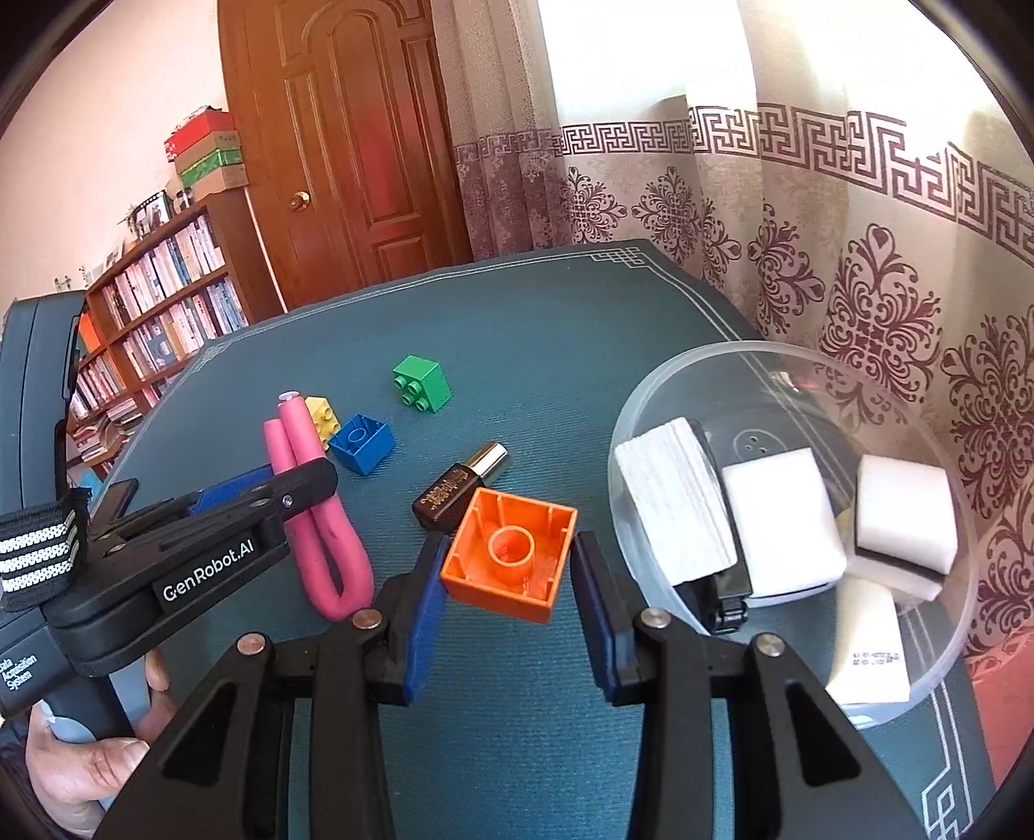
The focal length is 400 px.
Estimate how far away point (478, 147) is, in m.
0.66
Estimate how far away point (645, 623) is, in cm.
7.5
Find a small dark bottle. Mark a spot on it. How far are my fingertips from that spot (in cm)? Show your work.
Where the fingertips would meet: pixel (513, 551), depth ≈ 12.9 cm
Small dark bottle: pixel (439, 508), depth ≈ 19.3 cm
Forward = object depth - fingertip depth = 19.3 - 12.9 = 6.4 cm
Right of the fingertips ≈ -3.6 cm
Down from the fingertips ≈ -0.3 cm
Distance = √(forward² + right² + down²) = √(6.4² + (-3.6)² + (-0.3)²) = 7.3 cm
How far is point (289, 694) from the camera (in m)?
0.06
